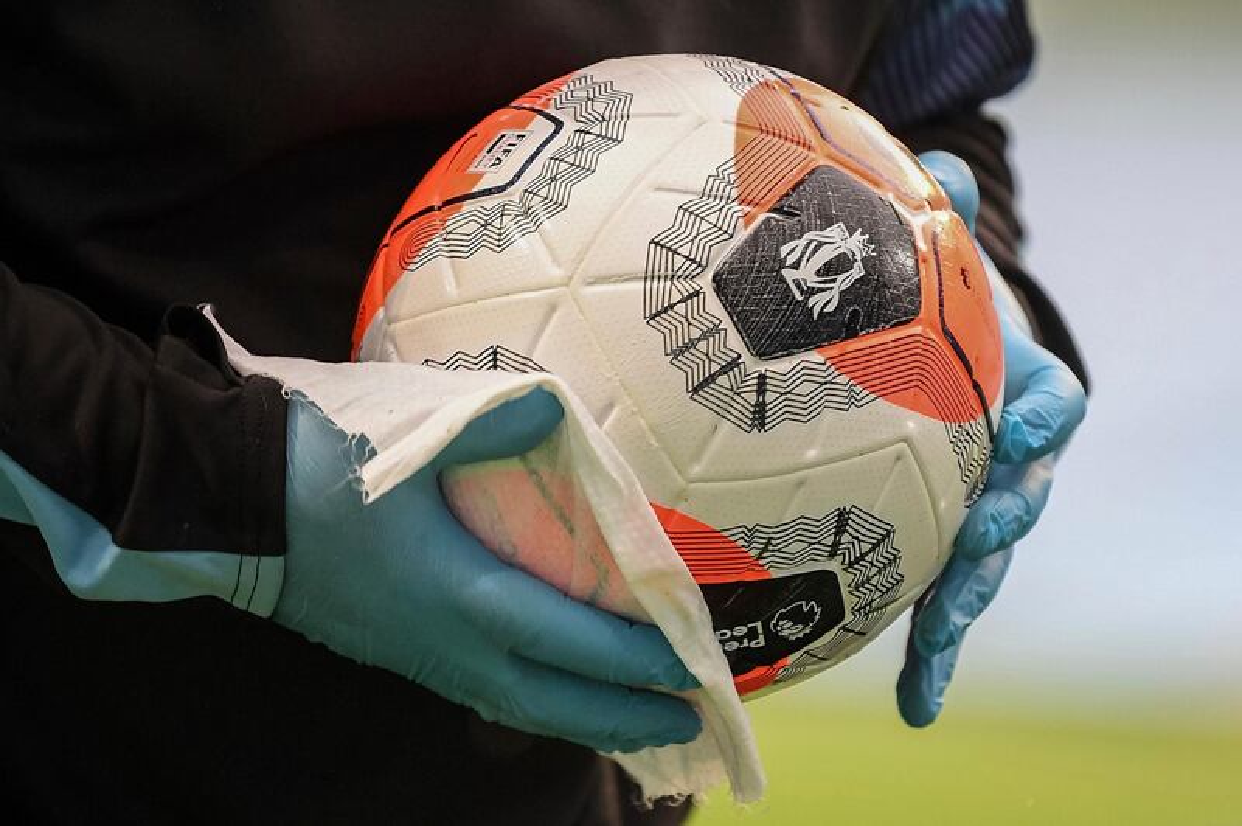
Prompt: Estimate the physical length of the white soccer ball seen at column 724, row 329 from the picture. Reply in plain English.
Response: 20.3cm end to end.

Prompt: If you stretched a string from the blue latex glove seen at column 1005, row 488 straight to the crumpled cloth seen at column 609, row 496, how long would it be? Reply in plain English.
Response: approx 21.8cm

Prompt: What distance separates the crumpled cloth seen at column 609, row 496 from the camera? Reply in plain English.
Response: Looks like 68.8cm.

